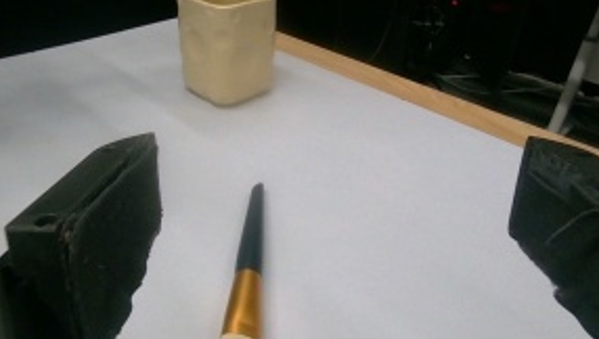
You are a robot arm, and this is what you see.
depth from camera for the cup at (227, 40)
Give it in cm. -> 42.9 cm
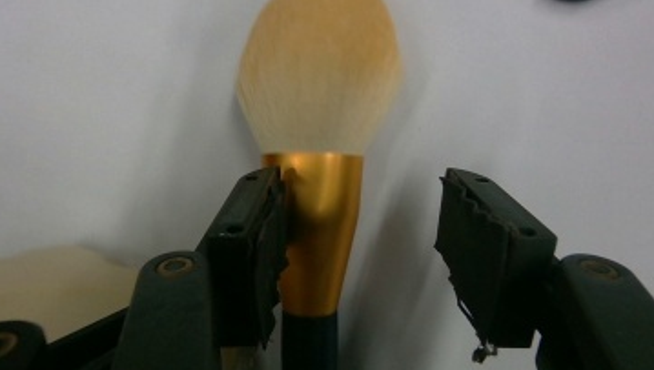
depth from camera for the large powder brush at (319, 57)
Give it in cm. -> 8.9 cm
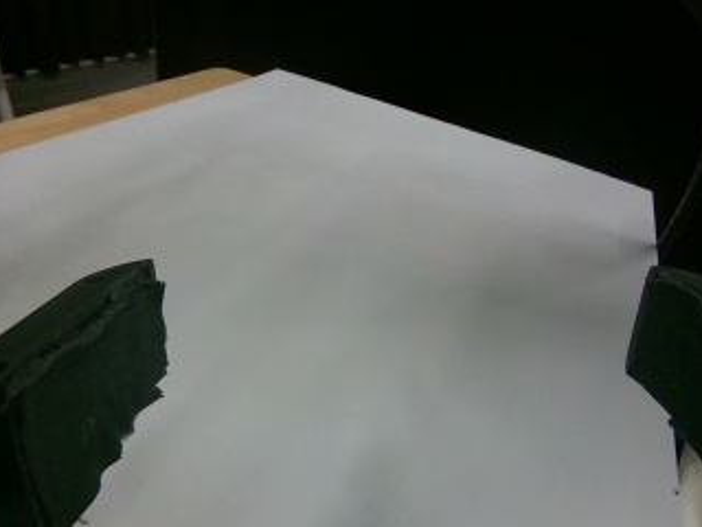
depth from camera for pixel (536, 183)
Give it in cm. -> 50.1 cm
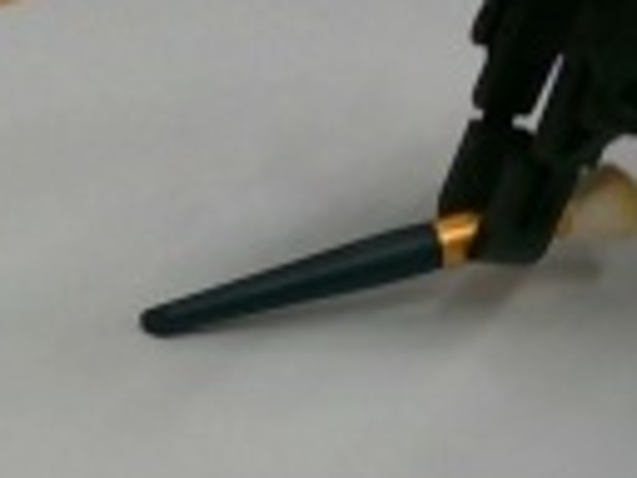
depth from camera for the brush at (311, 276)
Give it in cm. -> 35.0 cm
